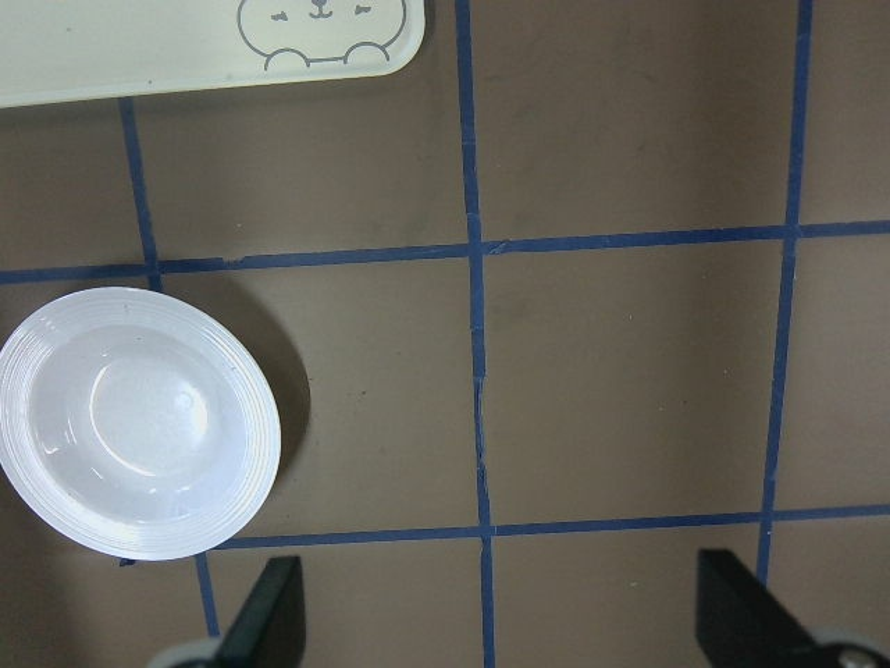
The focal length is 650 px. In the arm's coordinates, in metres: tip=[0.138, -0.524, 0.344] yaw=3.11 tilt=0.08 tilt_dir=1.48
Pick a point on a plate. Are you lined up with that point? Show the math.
Plate: at (141, 430)
Spot straight below the gripper: (466, 322)
Offset right in the image ≈ -0.261 m
Offset up in the image ≈ -0.081 m
Image right, in the arm's axes = (cos(yaw), sin(yaw)) = (cos(3.11), sin(3.11)) = (-1.000, 0.032)
Image up, in the arm's axes = (-sin(yaw), cos(yaw)) = (-0.032, -1.000)
Move = offset right × image right + offset up × image up = -0.261 × (-1.000, 0.032) + (-0.081) × (-0.032, -1.000) = (0.264, 0.073) m
Goal = tip + move = (0.138, -0.524) + (0.264, 0.073) = (0.402, -0.451) m
Distance to move = √(0.264² + 0.073²) = 0.274 m
Lined up (within 0.02 m)? 0.274 ≥ 0.02, so no
